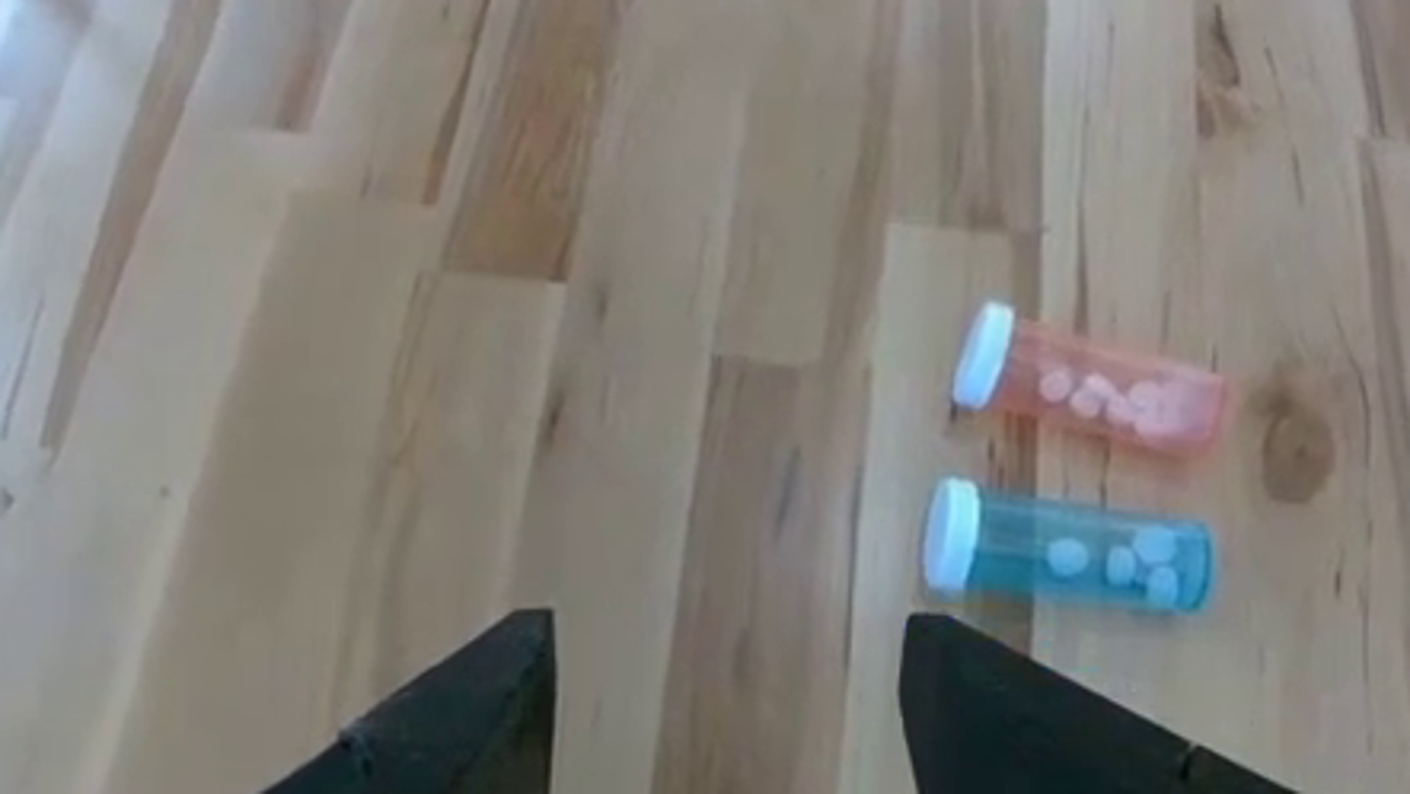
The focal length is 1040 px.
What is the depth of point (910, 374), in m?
0.277
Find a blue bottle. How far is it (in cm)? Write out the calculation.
Position in the image: (1012, 543)
Opposite edges: (928, 533), (1214, 560)
Apparent span = sqrt((1214 - 928)^2 + (560 - 533)^2) = 287 px
True span ≈ 6.6 cm
Distance = focal length * true span / apparent span = 1040 * 6.6 / 287 = 23.9 cm
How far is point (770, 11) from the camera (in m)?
0.323
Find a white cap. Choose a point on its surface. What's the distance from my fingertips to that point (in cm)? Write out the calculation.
Where the fingertips would meet: at (750, 665), depth ≈ 11.0 cm
White cap: at (990, 333), depth ≈ 26.0 cm
Ahead = object depth - fingertip depth = 26.0 - 11.0 = 15.0 cm
Right of the fingertips ≈ 7.4 cm
Down from the fingertips ≈ -5.7 cm
Straight-line distance = sqrt(ahead^2 + right^2 + down^2) = sqrt(15.0^2 + 7.4^2 + (-5.7)^2) = 17.7 cm
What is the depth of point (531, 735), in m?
0.088
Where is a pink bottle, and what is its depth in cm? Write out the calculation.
Position in the image: (1146, 400)
Opposite edges: (965, 352), (1224, 408)
Apparent span = sqrt((1224 - 965)^2 + (408 - 352)^2) = 265 px
True span ≈ 6.7 cm
Distance = focal length * true span / apparent span = 1040 * 6.7 / 265 = 26.3 cm
